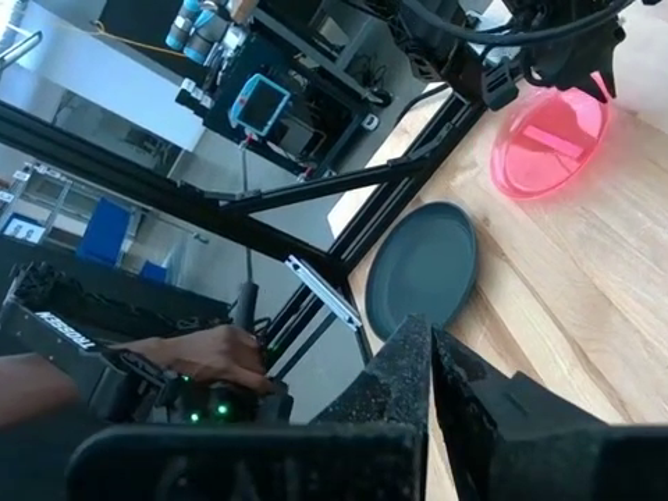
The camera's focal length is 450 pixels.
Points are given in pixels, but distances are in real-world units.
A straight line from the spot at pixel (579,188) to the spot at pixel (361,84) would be 99.5 in long.
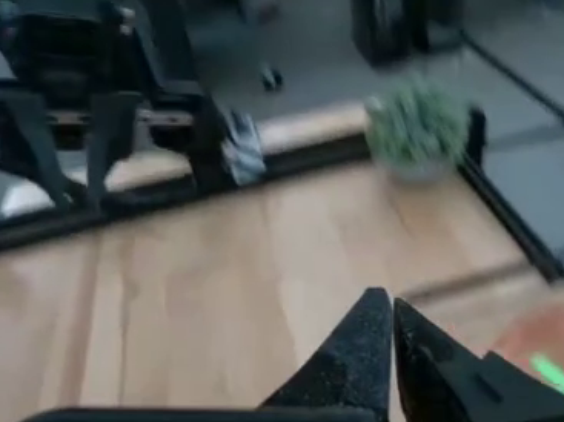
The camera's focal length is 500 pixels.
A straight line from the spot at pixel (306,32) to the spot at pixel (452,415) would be 138.5 in long.
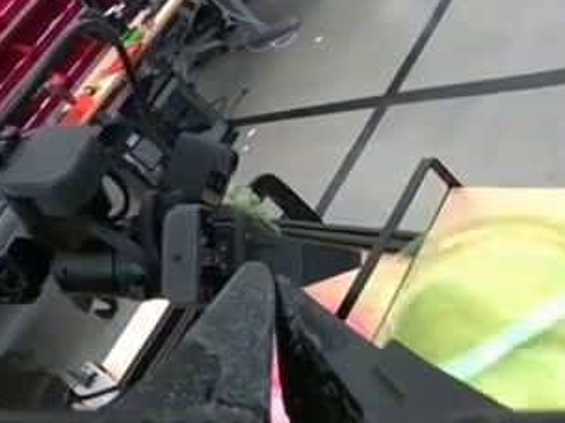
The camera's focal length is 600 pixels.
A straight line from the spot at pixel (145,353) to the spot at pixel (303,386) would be 31.1 in long.
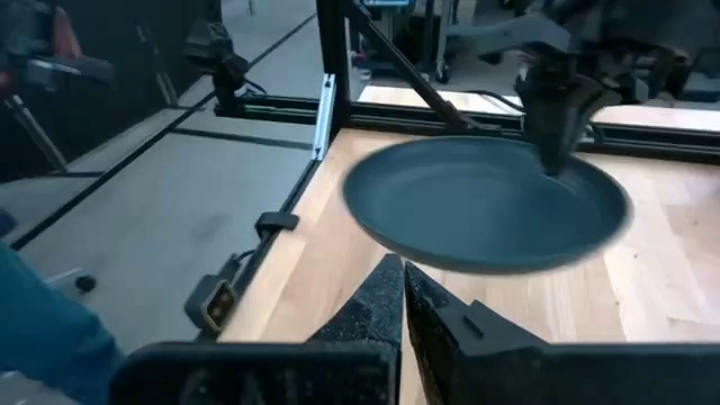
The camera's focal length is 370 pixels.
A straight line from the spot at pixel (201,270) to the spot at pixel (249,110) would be 39.1 in long.
